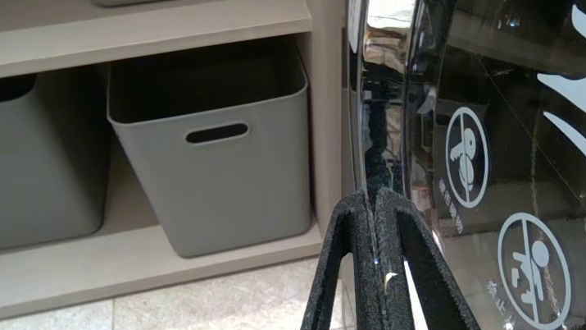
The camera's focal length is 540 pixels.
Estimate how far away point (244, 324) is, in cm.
84.8
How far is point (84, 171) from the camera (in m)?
0.858
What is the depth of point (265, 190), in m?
0.795
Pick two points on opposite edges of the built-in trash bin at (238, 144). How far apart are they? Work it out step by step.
Real span ~ 23.6 cm
Edges: (131, 162), (307, 134)
Span in the image = sqrt((307 - 131)**2 + (162 - 134)**2) = 178 px
